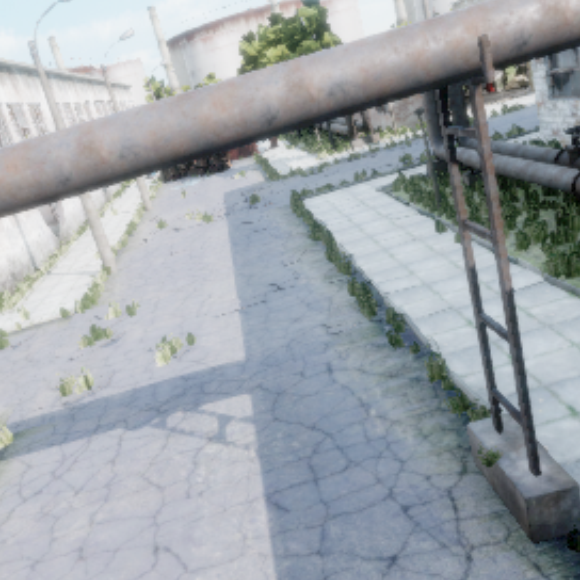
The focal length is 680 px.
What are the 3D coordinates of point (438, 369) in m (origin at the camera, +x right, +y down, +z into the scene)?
(2.42, 1.37, 11.46)

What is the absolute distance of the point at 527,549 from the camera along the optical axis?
732 centimetres

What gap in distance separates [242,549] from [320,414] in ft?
11.0

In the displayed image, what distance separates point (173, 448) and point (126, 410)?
2.50 m

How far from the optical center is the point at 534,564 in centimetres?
709

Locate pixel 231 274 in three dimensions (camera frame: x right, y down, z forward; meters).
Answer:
(-1.96, -0.45, 22.07)

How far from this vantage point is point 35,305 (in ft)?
83.1

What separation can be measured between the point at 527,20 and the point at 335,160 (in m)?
34.3

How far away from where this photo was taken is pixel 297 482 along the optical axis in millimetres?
9575

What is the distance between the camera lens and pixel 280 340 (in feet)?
49.9

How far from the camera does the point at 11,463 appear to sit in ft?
41.1

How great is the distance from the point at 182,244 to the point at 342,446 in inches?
798

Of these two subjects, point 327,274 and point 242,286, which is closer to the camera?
point 327,274

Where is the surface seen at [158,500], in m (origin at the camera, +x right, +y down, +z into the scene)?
(-2.01, 3.20, 10.02)

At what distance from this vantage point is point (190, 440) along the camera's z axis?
11.6 m

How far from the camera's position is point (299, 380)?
12881 millimetres

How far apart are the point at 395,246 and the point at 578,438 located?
11.5m

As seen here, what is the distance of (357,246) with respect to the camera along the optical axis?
21.2m

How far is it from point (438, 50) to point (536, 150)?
16644mm

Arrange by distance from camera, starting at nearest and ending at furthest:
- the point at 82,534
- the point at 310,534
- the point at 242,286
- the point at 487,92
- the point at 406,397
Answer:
the point at 310,534, the point at 82,534, the point at 406,397, the point at 242,286, the point at 487,92

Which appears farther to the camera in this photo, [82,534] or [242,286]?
[242,286]

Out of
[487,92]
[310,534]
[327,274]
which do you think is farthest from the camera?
[487,92]

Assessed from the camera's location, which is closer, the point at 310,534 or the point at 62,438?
the point at 310,534
